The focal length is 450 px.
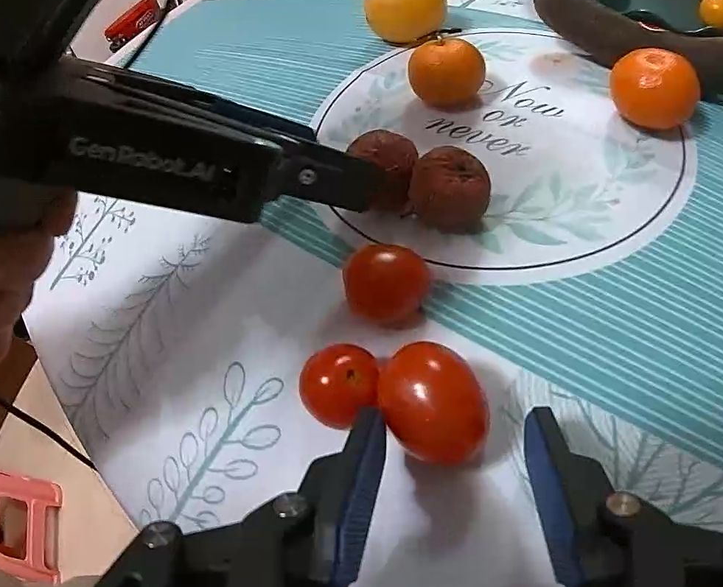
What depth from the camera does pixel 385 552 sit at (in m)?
0.12

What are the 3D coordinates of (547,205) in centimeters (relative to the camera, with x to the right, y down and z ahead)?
(7.5, -3.7, 17.0)

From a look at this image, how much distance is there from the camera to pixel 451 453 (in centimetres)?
11.6

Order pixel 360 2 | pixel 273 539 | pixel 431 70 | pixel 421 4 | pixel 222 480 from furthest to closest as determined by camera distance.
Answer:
1. pixel 360 2
2. pixel 421 4
3. pixel 431 70
4. pixel 222 480
5. pixel 273 539

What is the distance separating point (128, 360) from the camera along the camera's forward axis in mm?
190

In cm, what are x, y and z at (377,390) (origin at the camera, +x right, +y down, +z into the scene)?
(0.4, 2.8, 12.8)

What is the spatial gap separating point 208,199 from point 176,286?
12.1cm

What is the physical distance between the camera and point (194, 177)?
0.09 metres

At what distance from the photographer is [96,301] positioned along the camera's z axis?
21.8cm

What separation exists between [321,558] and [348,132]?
0.20 metres

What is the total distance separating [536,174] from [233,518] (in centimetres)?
18.2

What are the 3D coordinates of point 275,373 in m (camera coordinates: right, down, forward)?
(-0.033, 0.029, 0.164)

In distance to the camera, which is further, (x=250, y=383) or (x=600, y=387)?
(x=250, y=383)

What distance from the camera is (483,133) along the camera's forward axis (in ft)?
0.66

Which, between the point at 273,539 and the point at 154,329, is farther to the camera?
the point at 154,329

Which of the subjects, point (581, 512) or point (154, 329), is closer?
point (581, 512)

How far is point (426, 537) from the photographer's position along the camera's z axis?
4.76 inches

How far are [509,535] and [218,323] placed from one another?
0.450ft

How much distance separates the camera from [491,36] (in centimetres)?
25.1

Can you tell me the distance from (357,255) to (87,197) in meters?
0.24

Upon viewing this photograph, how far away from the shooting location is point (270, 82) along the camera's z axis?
28.2 centimetres

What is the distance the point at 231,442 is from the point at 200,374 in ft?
0.11

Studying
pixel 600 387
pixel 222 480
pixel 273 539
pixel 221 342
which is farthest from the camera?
pixel 221 342
